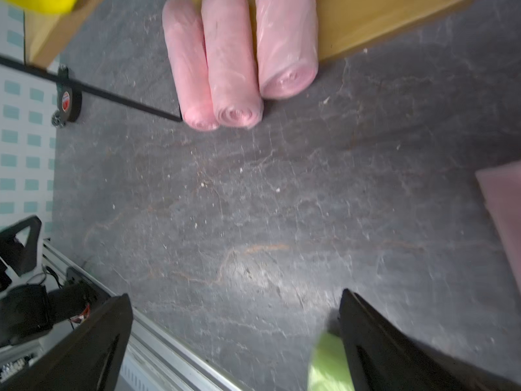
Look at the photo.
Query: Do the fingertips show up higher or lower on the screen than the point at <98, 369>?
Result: higher
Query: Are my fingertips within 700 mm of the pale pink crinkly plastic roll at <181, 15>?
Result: yes
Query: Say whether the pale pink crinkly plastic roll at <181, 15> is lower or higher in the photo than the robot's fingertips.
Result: higher
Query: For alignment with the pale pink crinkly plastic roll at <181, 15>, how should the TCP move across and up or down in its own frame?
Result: left by 59 mm and up by 141 mm
